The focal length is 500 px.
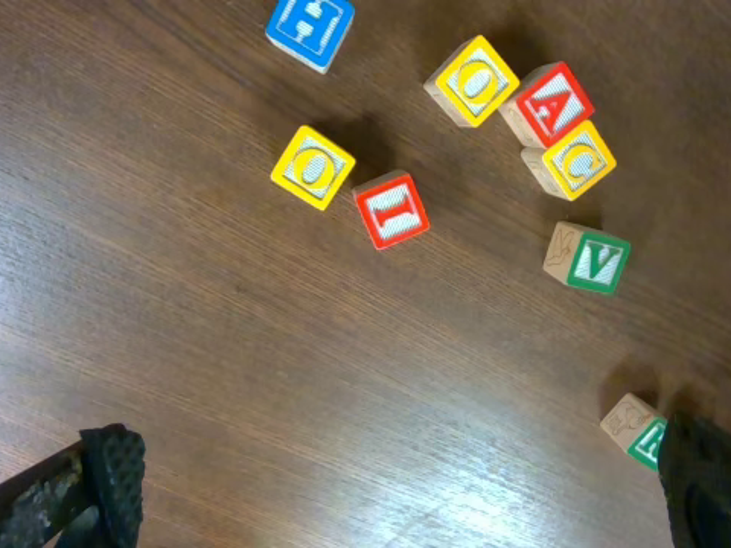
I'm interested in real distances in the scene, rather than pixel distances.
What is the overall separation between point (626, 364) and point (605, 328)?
0.106 feet

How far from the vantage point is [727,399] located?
1.071 ft

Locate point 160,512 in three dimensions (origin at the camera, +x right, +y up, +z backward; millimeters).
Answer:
(-131, -153, -321)

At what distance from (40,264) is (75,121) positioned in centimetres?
7.9

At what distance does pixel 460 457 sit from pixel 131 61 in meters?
0.298

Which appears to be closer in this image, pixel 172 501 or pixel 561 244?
pixel 561 244

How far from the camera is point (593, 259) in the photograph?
25.9 cm

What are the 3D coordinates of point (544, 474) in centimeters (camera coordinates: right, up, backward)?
(12.3, -13.8, -33.3)

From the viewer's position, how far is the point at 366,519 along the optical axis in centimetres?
33.4

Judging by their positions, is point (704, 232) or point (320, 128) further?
point (704, 232)

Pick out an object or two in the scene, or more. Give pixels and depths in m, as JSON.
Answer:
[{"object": "green-faced cube", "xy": [641, 431], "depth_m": 0.310}]

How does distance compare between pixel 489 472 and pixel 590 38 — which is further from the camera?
pixel 489 472

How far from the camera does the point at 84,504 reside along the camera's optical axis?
0.245 ft

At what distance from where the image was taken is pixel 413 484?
32.8cm

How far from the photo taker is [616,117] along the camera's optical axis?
268mm

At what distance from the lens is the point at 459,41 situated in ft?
0.827

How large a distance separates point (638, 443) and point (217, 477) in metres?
0.272

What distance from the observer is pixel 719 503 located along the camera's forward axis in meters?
0.069
